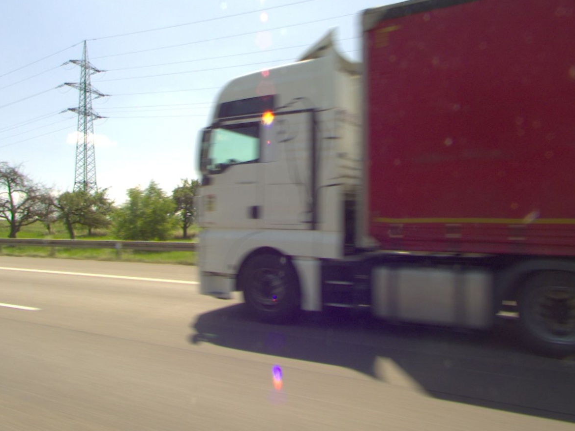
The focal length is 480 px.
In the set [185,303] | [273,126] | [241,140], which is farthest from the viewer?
[185,303]

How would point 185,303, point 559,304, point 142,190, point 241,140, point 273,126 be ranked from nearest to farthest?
point 559,304 < point 241,140 < point 273,126 < point 185,303 < point 142,190

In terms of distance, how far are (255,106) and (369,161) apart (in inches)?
77.5

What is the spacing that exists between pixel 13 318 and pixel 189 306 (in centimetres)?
267

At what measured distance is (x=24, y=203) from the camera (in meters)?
49.8

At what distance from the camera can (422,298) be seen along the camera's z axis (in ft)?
19.2

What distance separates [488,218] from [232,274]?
362cm

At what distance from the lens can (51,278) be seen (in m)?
12.2

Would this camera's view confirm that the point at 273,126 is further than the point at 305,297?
Yes

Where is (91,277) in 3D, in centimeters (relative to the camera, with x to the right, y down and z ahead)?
(-506, 155, 1230)

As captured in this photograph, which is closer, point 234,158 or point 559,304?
point 559,304

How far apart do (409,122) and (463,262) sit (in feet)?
5.74

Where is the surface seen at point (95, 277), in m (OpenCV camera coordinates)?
(-4.99, 1.55, 12.34)

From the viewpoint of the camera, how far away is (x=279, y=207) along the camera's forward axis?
270 inches

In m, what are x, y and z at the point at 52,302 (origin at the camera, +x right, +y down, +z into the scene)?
(-4.24, 1.51, 8.56)

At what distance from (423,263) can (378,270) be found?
55 centimetres

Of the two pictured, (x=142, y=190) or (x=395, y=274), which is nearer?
(x=395, y=274)

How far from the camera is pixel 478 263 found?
6053 mm

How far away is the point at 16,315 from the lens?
7298 millimetres

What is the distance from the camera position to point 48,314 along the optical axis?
7.36 m

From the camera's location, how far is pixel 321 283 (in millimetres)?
6547

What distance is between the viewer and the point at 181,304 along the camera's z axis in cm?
837

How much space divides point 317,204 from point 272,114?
4.77 ft
